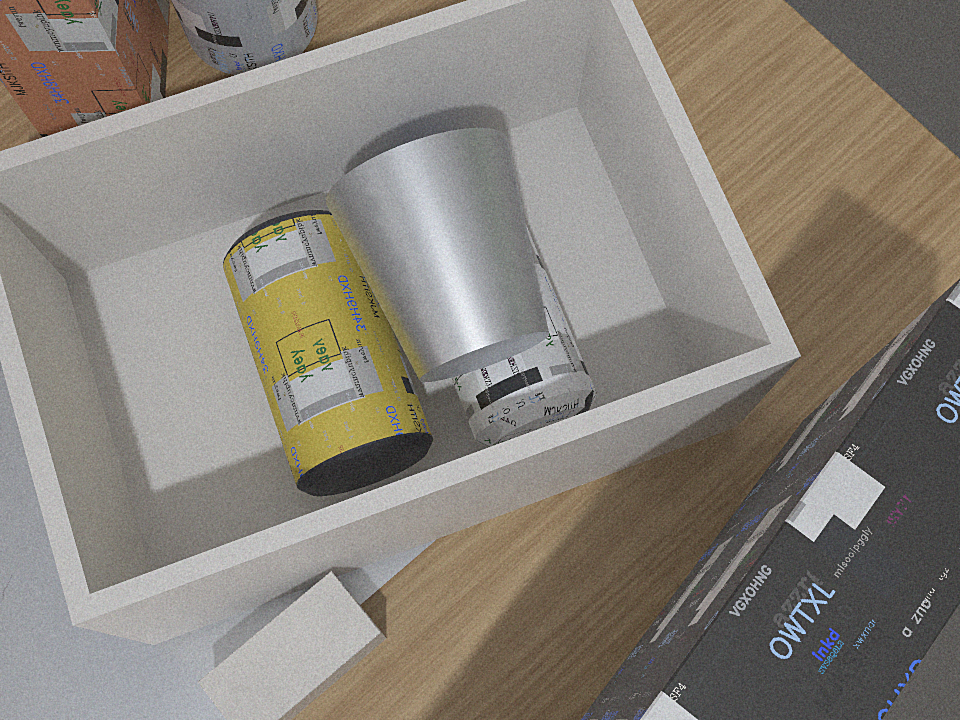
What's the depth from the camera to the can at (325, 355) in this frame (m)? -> 0.531
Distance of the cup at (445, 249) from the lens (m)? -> 0.478
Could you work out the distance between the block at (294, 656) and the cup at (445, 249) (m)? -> 0.191
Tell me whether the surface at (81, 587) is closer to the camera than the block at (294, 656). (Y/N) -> Y
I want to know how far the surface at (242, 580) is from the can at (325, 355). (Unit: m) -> 0.105
